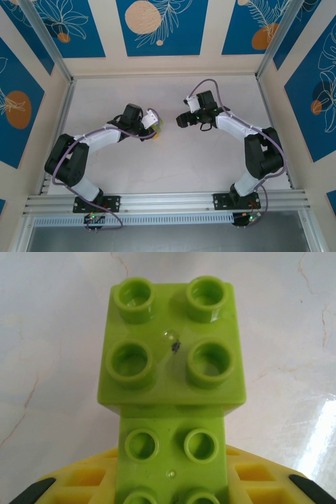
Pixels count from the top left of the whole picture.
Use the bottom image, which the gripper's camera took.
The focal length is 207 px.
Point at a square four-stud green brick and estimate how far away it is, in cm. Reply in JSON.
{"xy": [173, 341], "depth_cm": 5.3}
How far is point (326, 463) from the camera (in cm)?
15.1
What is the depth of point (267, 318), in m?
0.19
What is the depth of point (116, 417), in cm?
16.9
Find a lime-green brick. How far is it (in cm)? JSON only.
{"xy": [174, 454], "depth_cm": 5.4}
